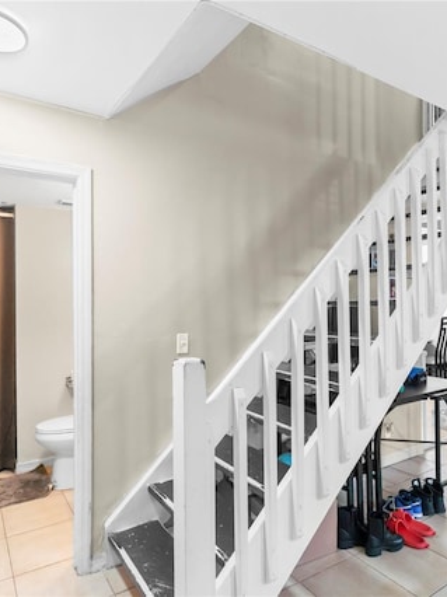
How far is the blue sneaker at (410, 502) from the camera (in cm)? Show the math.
Edges: (395, 497), (423, 514)
True size across the line of sight ≈ 20.9 cm
Apparent size = sqrt((423 - 395)^2 + (514 - 497)^2) = 33 px
Focal length ≈ 410 px
Distance = focal length * true size / apparent size = 410 * 20.9 / 33 = 259.7 cm
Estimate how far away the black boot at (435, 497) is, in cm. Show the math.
Edges: (431, 477), (441, 513)
True size across the line of sight ≈ 24.4 cm
Apparent size = sqrt((441 - 431)^2 + (513 - 477)^2) = 37 px
Distance = focal length * true size / apparent size = 410 * 24.4 / 37 = 270.4 cm
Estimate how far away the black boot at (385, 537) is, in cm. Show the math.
Edges: (377, 511), (377, 556)
True size across the line of sight ≈ 24.8 cm
Apparent size = 556 - 511 = 45 px
Distance = focal length * true size / apparent size = 410 * 24.8 / 45 = 226.0 cm
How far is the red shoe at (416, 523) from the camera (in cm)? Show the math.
Edges: (393, 511), (434, 536)
True size across the line of sight ≈ 28.0 cm
Apparent size = sqrt((434 - 393)^2 + (536 - 511)^2) = 48 px
Distance = focal length * true size / apparent size = 410 * 28.0 / 48 = 239.2 cm
